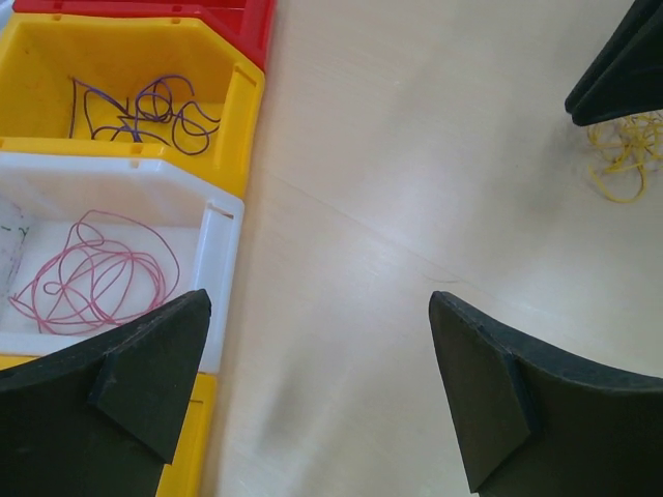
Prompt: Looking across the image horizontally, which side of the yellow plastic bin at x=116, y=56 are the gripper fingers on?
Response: Right

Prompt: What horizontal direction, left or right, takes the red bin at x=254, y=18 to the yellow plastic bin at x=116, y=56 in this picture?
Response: Left

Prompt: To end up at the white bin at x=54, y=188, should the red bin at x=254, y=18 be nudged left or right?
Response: Left

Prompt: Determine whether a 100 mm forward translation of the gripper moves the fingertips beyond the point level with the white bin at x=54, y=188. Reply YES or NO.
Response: NO

